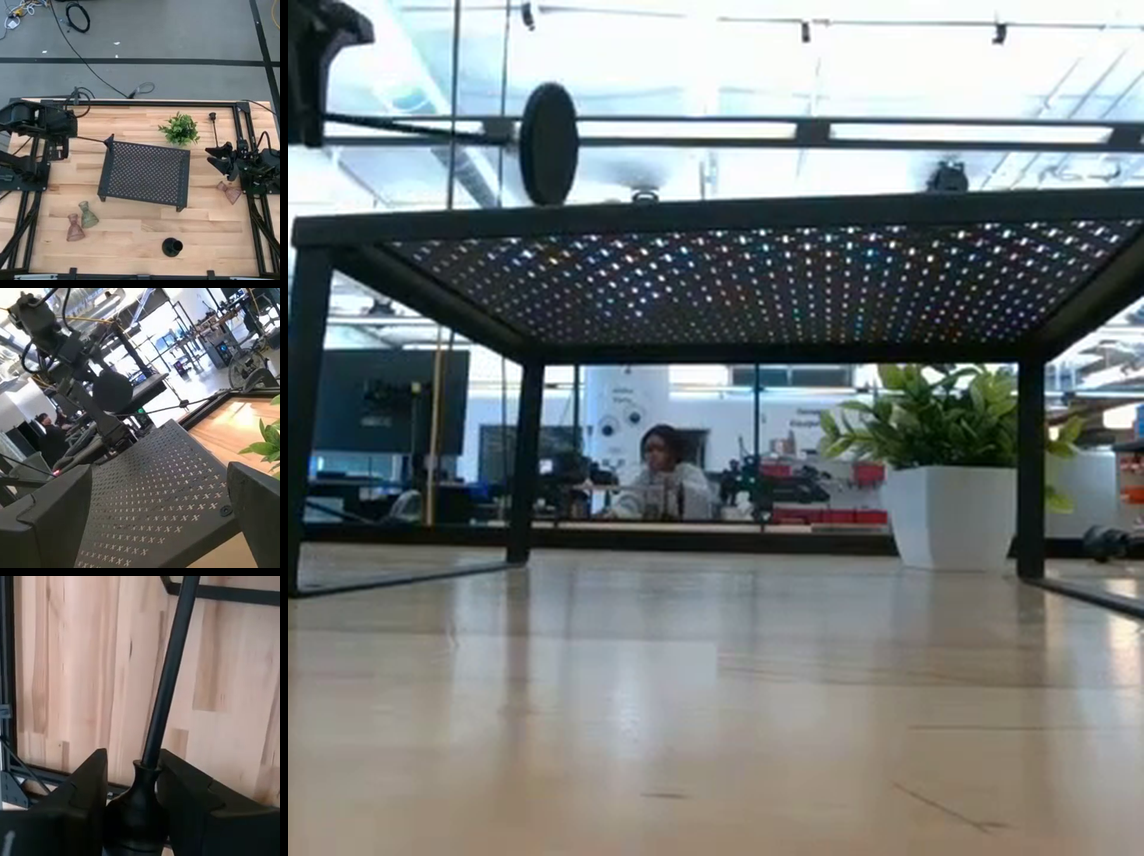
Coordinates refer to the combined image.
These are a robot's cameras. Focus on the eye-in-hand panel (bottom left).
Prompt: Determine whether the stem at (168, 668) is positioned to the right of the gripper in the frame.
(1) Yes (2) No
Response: (1)

